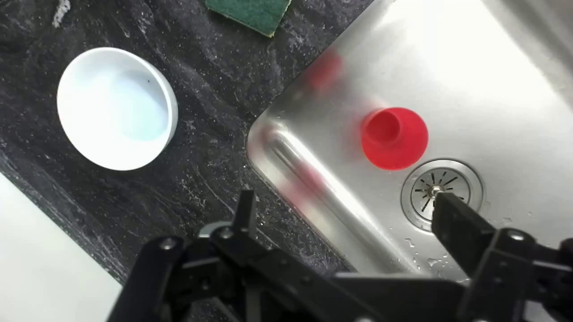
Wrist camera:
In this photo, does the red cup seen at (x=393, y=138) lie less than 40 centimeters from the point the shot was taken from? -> no
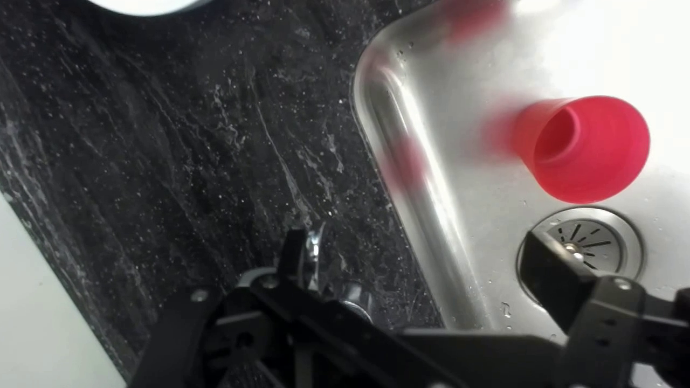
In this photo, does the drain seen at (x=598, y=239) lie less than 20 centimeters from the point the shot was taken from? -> no
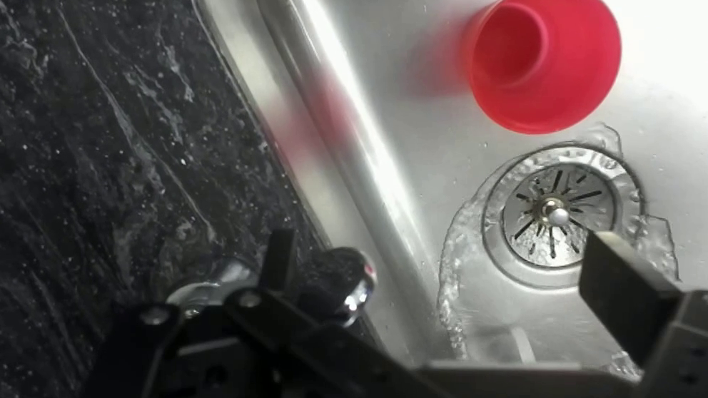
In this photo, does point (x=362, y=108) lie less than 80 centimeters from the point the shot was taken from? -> yes
